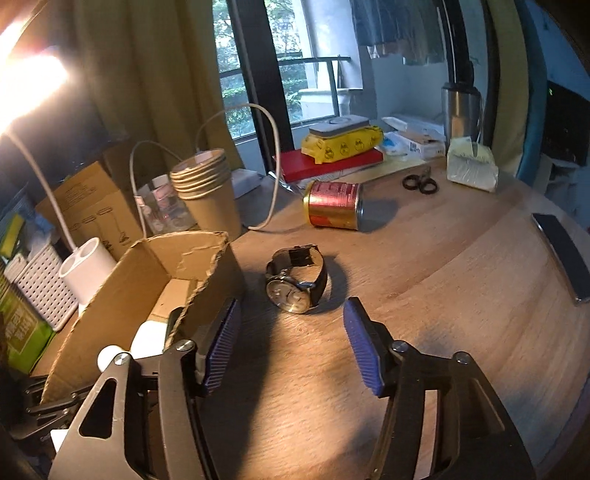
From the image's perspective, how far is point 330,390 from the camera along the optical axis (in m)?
0.137

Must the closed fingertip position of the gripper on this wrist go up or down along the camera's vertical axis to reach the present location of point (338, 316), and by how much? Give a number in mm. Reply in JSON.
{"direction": "down", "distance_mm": 28}

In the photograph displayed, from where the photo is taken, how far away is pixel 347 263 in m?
0.231

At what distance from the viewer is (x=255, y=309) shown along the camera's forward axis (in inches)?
8.19

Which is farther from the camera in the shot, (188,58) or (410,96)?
(410,96)

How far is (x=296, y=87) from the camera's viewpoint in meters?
2.001

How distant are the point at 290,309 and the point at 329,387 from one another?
0.078 m

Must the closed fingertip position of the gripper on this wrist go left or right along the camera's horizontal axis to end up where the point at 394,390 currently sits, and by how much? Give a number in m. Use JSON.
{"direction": "right", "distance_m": 0.033}

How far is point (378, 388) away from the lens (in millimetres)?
61

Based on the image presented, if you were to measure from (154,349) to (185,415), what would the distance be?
0.157m

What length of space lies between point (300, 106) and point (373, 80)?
85.1cm

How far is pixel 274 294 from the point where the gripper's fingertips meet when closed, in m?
0.066

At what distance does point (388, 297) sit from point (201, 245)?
18.1 cm

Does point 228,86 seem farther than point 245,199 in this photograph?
Yes

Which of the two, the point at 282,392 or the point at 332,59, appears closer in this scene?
the point at 282,392

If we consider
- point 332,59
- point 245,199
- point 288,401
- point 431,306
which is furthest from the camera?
point 332,59

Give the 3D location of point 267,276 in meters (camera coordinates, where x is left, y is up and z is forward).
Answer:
(0.021, -0.031, 0.200)

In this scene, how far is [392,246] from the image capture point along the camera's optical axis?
0.772 feet

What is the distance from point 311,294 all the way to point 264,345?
59 mm

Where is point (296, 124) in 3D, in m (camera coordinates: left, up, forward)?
(-0.051, 1.198, 2.122)

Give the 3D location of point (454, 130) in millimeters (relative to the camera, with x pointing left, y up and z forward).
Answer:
(-331, 224, 332)

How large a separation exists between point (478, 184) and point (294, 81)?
7.567 feet

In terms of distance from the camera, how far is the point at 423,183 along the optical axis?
12.29 inches

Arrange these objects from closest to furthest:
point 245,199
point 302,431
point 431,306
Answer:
point 302,431
point 431,306
point 245,199

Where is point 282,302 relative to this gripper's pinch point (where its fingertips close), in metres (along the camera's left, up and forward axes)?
(0.009, -0.017, 0.065)

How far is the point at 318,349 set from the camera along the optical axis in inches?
6.52

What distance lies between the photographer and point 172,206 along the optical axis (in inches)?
10.11
